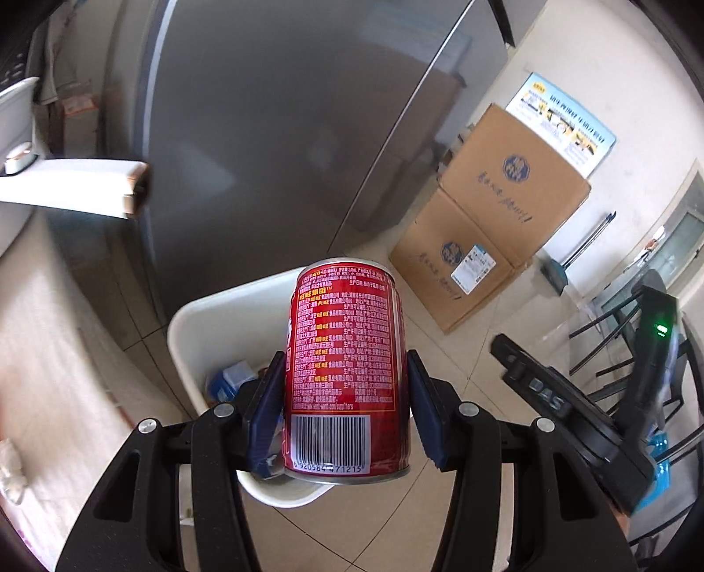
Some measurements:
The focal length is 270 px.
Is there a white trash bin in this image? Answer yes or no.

Yes

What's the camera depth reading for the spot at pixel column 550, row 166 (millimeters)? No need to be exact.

441

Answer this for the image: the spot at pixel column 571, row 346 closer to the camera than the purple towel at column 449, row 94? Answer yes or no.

No purple towel in view

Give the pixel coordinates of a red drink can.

column 348, row 374

